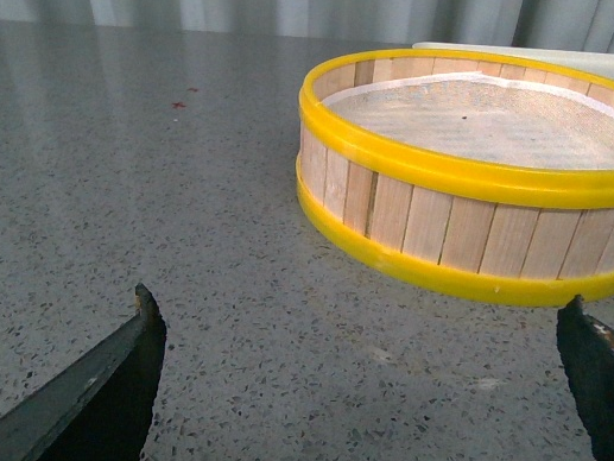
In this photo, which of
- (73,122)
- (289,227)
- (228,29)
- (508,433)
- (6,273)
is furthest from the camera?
(228,29)

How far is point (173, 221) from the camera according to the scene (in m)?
0.268

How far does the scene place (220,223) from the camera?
268 millimetres

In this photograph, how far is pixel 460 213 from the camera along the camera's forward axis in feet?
0.658

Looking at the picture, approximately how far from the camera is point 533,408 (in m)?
0.171

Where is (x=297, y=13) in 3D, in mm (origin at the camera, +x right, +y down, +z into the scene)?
(-14, -324, 701)

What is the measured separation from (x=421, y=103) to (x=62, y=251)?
0.270m

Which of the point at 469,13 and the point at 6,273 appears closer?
the point at 6,273

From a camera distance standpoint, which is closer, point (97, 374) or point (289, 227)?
point (97, 374)

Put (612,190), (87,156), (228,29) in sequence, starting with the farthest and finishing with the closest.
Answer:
(228,29) → (87,156) → (612,190)

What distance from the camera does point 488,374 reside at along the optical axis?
183mm

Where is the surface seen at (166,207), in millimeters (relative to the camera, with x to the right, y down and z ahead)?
(-83, -14, 281)

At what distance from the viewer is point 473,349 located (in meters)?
0.195

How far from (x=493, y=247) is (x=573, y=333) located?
0.115 meters

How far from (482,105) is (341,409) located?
0.949ft

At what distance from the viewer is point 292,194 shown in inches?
11.82

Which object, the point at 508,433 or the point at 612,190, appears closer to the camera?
the point at 508,433

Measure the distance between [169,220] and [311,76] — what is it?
121 millimetres

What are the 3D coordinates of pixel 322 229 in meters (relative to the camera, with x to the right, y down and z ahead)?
(0.008, 0.000, 0.257)

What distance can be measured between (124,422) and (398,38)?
73.0cm

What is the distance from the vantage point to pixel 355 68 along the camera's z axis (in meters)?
0.341

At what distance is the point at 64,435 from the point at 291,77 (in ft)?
1.687

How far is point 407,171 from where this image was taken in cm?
20.0
